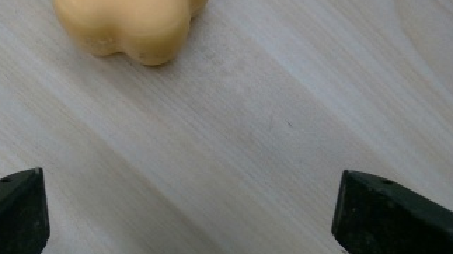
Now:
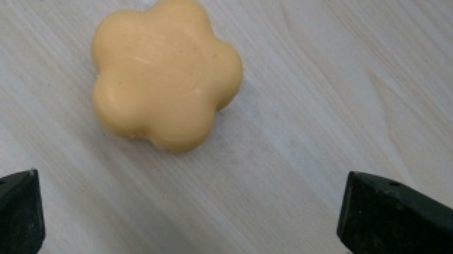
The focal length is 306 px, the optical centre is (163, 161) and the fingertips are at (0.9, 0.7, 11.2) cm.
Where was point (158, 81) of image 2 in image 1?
out of view
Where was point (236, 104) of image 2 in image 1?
[219, 10]
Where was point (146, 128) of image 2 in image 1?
[113, 26]
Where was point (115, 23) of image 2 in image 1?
out of view
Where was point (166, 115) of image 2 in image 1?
[131, 5]
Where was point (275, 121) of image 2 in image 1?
[266, 25]
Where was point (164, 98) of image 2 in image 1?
out of view
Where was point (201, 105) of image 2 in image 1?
out of view
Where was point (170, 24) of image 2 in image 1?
out of view
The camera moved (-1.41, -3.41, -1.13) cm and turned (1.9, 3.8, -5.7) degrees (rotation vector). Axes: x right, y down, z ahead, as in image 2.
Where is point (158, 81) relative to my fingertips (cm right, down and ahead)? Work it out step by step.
Match in image 1: out of view, so can't triangulate
Estimated depth ≈ 11.8 cm
Right of the camera = (x - centre x) * depth / focal length = (158 - 163) * 11.8 / 306 = -0.2 cm
Down from the camera = (y - centre y) * depth / focal length = (81 - 161) * 11.8 / 306 = -3.1 cm
From the fingertips = (right, down, depth) - fingertips = (-0.2, -3.1, 11.8) - (0.9, 0.7, 11.2) = (-1.1, -3.8, 0.6) cm
Is that point where the fingertips would close? no
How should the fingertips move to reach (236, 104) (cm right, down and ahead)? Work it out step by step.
Match in image 1: (219, 10)
Lens distortion: small
With the camera's turn undone = (219, 10) rotated by (-1.9, -3.8, 5.7) degrees = (211, 29)
Disparity in y = 29 - 104 = -75 px
Pixels from centre = 29 - 161 = -132 px
Depth = (focal length * move down - pixels from centre * move ahead) / disparity = (306 * (-3.41) - (-132) * (-1.13)) / (-75) = (-1043.46 - 149.16) / (-75) = -1192.62 / (-75) = 15.9 cm
Right of the camera = (x - centre x) * depth / focal length = (236 - 163) * 15.9 / 306 = 3.8 cm
Down from the camera = (y - centre y) * depth / focal length = (104 - 161) * 15.9 / 306 = -3.0 cm
From the fingertips = (right, down, depth) - fingertips = (3.8, -3.0, 15.9) - (0.9, 0.7, 11.2) = (2.9, -3.7, 4.7) cm
Is that point where the fingertips would close? no
